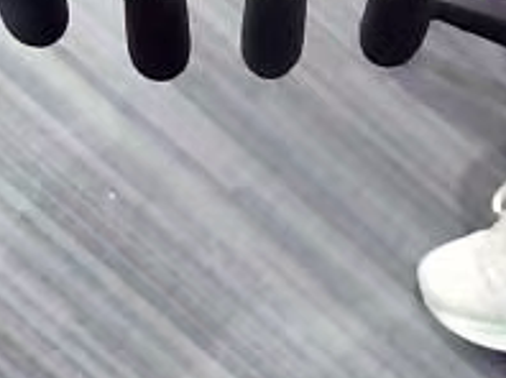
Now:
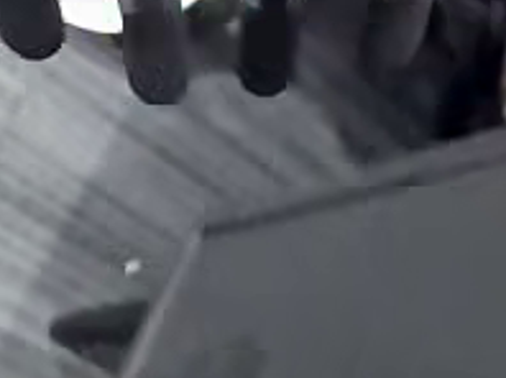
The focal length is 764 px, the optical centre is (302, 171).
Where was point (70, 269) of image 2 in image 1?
out of view
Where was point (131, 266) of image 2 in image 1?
out of view
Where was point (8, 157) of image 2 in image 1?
out of view
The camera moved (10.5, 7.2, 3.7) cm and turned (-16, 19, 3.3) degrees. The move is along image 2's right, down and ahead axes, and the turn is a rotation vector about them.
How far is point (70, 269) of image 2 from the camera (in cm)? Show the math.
Match in image 1: out of view, so can't triangulate
Estimated depth ~ 65.6 cm
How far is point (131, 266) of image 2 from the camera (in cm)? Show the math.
Match in image 1: out of view, so can't triangulate
Estimated depth ~ 68.8 cm
